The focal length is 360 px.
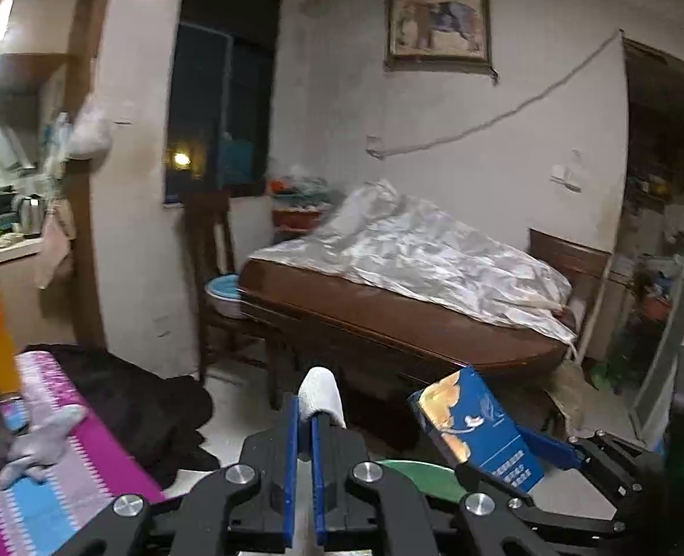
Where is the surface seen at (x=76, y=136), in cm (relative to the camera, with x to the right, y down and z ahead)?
(-90.5, -53.9, 93.1)

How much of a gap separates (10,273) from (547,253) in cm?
233.0

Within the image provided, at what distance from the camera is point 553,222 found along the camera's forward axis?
5.016 feet

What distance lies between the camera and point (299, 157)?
2.152 metres

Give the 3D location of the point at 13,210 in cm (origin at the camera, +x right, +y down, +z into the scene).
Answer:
(-177.4, -45.1, 132.1)

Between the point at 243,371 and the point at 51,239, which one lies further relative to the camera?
the point at 243,371

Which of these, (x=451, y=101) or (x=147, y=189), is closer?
(x=147, y=189)

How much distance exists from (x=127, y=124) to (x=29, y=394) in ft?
3.808

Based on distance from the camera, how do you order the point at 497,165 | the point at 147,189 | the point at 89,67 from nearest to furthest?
the point at 89,67, the point at 147,189, the point at 497,165

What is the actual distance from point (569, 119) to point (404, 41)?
95.8 cm

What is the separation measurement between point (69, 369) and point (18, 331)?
0.334 m

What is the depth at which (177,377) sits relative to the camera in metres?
1.594

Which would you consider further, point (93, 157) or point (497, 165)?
point (497, 165)

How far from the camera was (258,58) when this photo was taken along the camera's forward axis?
180.3 centimetres

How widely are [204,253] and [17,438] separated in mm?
1388

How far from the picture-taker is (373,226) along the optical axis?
161.3 cm

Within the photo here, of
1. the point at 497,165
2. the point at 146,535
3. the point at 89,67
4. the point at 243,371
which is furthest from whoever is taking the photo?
the point at 243,371

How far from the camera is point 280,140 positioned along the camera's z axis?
209.8 cm

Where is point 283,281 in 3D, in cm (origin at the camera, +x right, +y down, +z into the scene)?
(-16.2, 1.0, 98.5)

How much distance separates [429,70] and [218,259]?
1509 mm

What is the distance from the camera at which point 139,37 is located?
1044 millimetres

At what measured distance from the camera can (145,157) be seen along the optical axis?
50.10 inches

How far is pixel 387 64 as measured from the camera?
1766 millimetres
